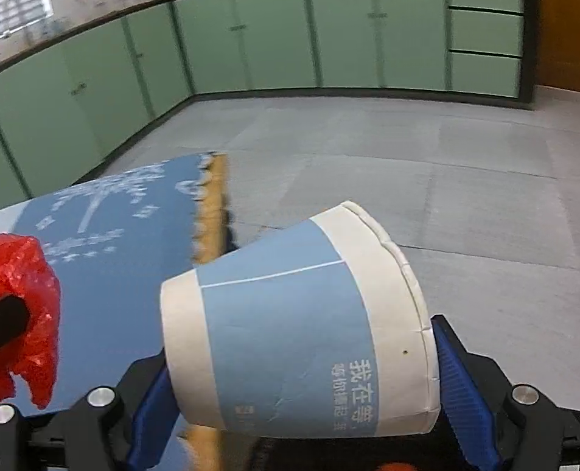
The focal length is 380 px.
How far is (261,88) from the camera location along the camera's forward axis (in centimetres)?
219.9

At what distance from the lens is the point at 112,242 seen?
0.392 m

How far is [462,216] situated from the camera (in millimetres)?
1088

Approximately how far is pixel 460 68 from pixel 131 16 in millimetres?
1863

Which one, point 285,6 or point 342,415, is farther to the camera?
point 285,6

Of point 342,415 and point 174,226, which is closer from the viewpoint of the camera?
point 342,415

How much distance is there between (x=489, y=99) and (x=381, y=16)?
715 mm

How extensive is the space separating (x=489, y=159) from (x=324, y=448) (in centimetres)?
128.0

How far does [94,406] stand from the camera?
71 mm

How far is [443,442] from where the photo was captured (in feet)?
1.444

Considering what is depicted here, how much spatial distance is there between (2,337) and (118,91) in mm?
2081

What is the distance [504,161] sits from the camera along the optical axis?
128.6 cm

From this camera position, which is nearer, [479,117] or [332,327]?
[332,327]

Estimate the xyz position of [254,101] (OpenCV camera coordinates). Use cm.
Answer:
(-22.5, -82.3, 220.5)

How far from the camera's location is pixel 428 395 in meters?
0.093

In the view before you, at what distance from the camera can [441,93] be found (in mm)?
1771

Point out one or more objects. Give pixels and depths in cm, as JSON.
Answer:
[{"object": "red bag", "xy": [39, 302], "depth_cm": 14.6}]

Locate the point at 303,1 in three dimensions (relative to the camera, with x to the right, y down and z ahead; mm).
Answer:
(59, -1255, 1726)
